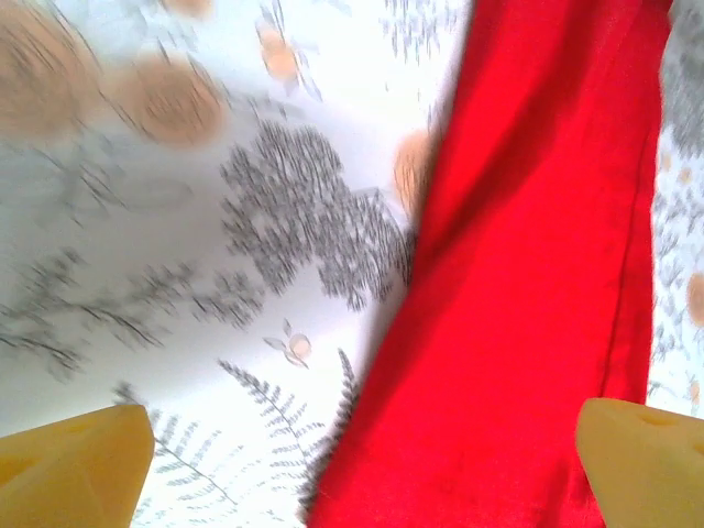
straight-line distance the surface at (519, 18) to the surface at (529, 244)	4.4 inches.
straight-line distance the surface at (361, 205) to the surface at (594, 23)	7.0 inches.
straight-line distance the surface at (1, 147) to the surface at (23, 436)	3.1 inches.
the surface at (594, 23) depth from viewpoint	9.1 inches.
